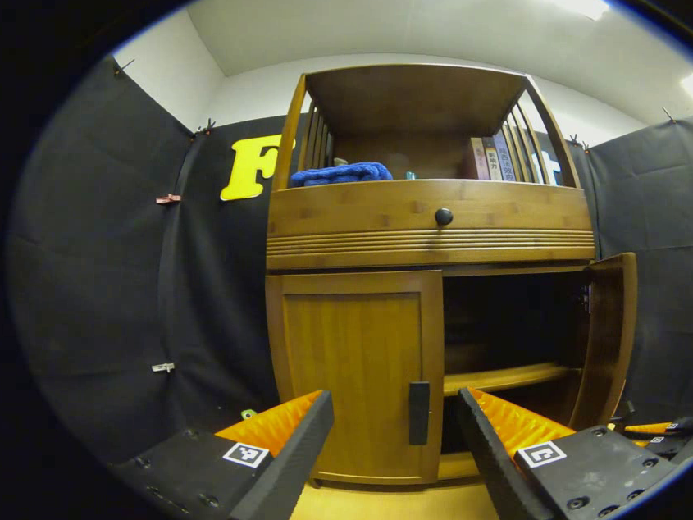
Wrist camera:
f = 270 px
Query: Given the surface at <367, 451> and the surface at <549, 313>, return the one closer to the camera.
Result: surface at <367, 451>
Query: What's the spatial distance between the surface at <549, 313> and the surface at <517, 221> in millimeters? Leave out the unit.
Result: 272
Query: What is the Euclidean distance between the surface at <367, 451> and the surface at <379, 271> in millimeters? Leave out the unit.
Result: 379
